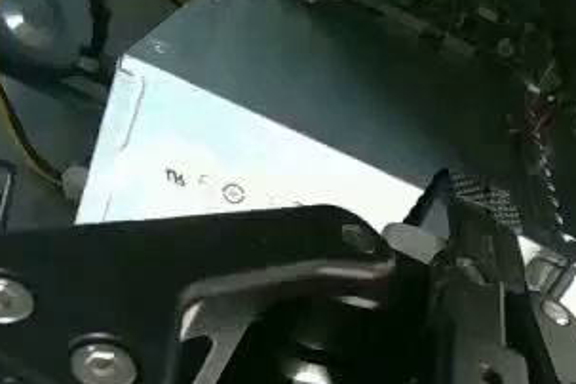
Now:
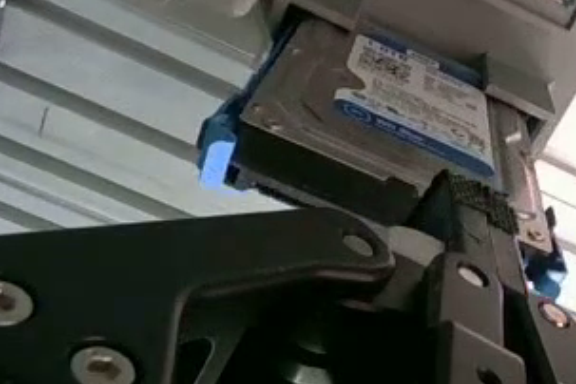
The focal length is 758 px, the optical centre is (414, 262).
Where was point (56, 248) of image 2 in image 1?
on the gripper
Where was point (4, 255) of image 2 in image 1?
on the gripper
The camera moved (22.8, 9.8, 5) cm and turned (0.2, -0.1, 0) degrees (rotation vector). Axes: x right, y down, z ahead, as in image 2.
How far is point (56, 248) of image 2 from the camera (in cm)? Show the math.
Match in image 1: it moves with the camera, so can't triangulate
Estimated depth ~ 8.2 cm
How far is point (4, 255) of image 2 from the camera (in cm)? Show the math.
Match in image 1: it moves with the camera, so can't triangulate
Estimated depth ~ 7.8 cm
